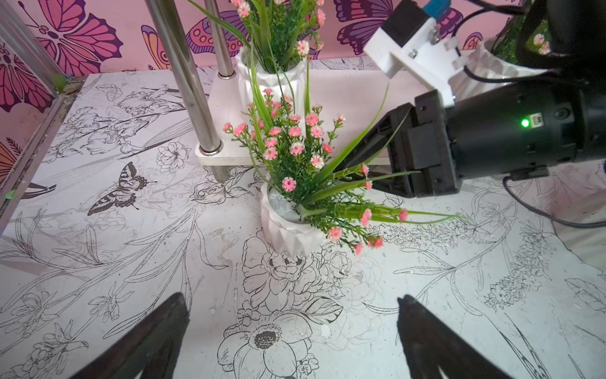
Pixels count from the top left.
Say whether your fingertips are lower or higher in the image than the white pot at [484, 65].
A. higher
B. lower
B.
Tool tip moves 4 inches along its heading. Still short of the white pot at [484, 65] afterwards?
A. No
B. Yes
B.
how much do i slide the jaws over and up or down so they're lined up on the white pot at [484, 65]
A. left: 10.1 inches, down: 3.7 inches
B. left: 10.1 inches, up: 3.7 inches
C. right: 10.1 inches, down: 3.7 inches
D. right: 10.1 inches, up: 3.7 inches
D.
